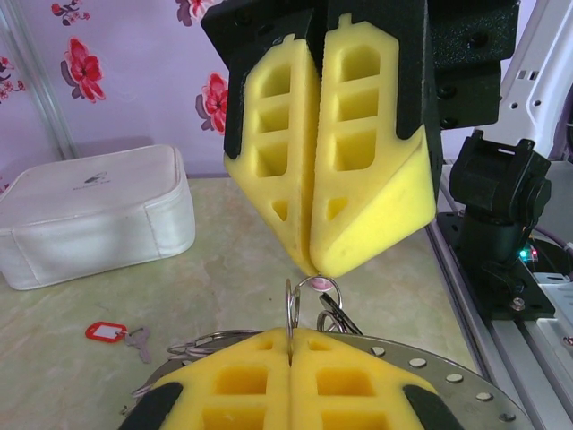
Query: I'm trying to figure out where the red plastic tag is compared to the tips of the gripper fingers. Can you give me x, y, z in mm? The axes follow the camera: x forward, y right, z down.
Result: [285, -200, 98]
